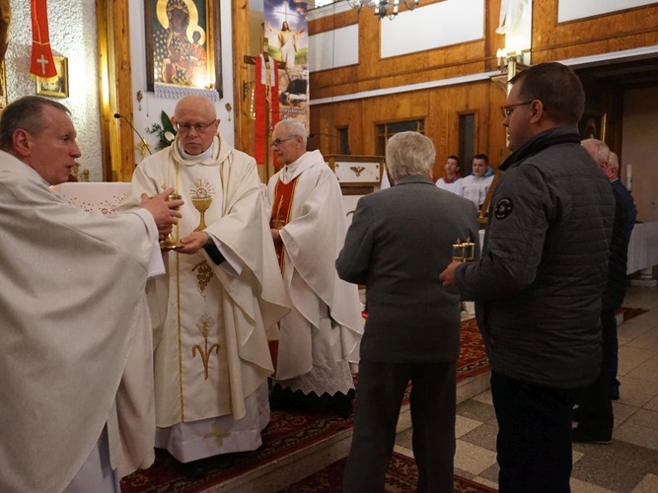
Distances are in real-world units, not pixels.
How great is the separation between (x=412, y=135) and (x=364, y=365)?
0.94 metres

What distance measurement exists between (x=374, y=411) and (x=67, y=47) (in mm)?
5422

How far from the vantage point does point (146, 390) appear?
220 cm

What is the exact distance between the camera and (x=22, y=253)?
1.71 meters

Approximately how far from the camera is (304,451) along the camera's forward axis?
120 inches

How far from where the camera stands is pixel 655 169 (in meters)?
9.91

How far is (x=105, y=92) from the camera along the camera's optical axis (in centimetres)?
626

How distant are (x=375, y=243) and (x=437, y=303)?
0.34 m

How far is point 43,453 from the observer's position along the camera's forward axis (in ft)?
5.67

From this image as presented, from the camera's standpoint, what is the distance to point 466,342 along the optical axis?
5.24 metres

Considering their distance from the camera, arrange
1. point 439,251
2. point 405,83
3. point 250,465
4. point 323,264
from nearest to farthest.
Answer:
point 439,251, point 250,465, point 323,264, point 405,83

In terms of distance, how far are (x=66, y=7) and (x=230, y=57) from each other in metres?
1.89

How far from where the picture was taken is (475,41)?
9.47 metres

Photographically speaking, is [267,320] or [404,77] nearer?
[267,320]

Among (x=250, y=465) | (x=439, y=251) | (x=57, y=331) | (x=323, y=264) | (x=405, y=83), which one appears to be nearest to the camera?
(x=57, y=331)

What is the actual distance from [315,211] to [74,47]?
418 centimetres

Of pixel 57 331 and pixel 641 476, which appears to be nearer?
pixel 57 331

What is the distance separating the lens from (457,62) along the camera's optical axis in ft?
32.1

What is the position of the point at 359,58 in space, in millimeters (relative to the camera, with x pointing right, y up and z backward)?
(588, 3606, -11233)

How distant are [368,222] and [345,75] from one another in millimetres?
9844

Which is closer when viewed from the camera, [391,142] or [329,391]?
[391,142]

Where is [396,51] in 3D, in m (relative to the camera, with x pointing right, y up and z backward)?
(1.22, 3.54, -10.62)

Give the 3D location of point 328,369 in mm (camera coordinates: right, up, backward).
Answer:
(-6, -743, -3543)
